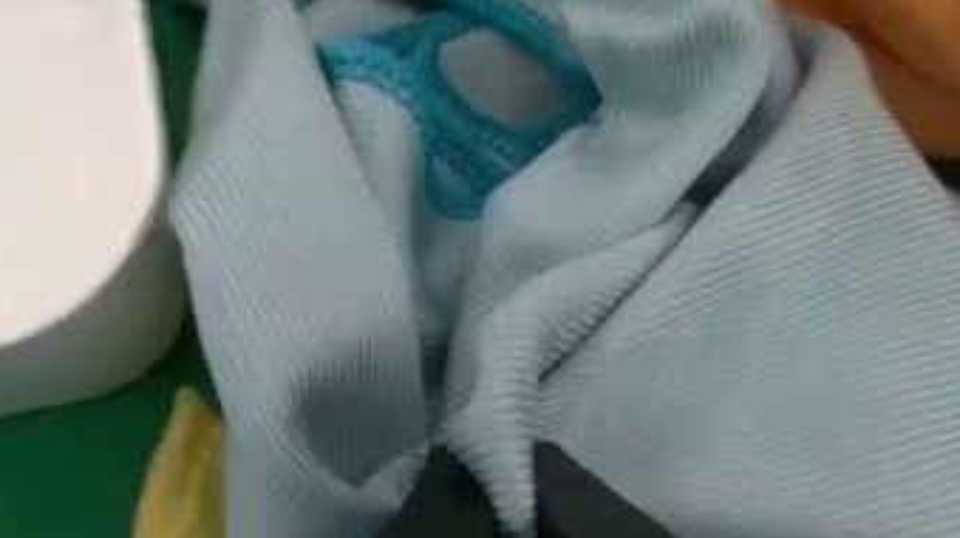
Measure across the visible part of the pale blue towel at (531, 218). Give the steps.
True size ≈ 10.8 cm
Endpoints: (181, 242), (942, 192)
Apparent size = √((942 − 181)² + (242 − 192)²) = 763 px
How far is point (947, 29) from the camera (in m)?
0.163
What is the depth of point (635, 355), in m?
0.121
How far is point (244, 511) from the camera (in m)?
0.117
